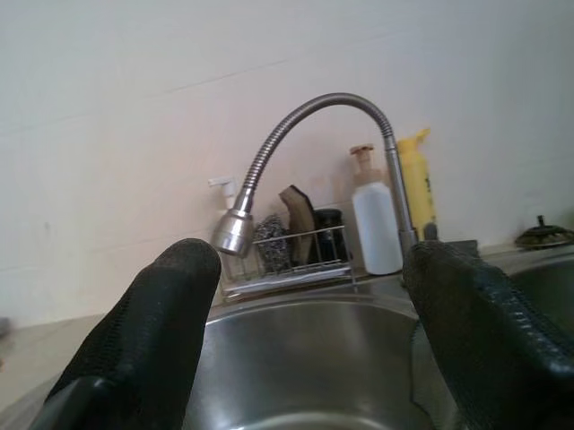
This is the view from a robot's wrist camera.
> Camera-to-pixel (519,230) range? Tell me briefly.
Pixel (519,230) sits about 548 mm away.
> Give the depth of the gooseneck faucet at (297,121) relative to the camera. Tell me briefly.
It's about 413 mm away.
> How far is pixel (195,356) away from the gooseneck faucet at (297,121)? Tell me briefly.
About 359 mm apart.
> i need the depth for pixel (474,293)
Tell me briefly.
About 69 mm.
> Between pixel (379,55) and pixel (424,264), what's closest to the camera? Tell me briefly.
It looks like pixel (424,264) is nearer.
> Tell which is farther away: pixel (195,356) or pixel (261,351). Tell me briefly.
It would be pixel (261,351).
